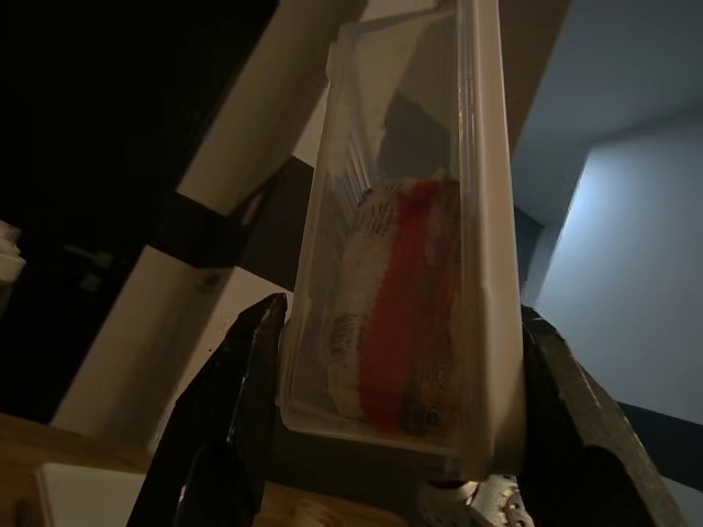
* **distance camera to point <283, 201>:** 0.86 metres
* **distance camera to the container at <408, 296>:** 0.10 metres
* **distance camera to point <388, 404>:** 0.09 metres
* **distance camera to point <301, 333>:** 0.11 metres
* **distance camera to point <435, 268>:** 0.10 metres
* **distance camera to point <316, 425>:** 0.09 metres
